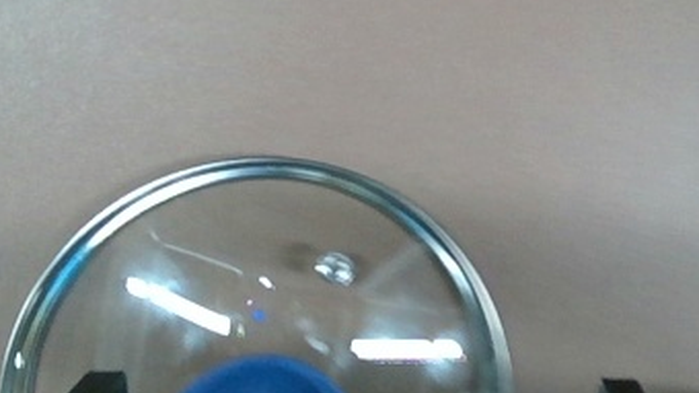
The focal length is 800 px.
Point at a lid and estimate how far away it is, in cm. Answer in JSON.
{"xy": [255, 381], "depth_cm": 22.5}
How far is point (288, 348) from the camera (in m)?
0.28
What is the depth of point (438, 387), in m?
0.29
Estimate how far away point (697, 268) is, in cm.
31.2
